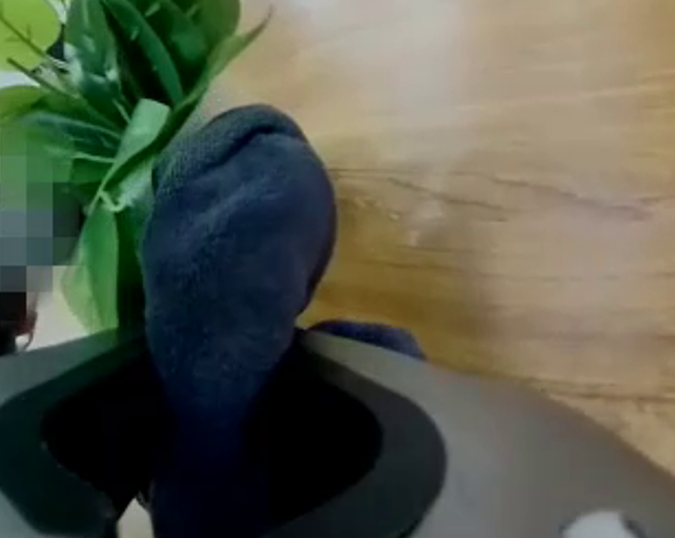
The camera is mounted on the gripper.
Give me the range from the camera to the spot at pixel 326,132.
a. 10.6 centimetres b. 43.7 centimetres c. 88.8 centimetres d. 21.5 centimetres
d
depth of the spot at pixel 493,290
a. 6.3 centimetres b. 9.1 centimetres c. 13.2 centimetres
c
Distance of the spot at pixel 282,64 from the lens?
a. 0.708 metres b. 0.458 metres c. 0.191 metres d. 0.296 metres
d
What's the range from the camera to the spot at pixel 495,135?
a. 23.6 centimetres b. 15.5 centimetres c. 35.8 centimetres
b
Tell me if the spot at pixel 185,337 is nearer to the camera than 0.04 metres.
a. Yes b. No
b
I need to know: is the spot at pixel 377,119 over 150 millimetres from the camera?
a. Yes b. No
a
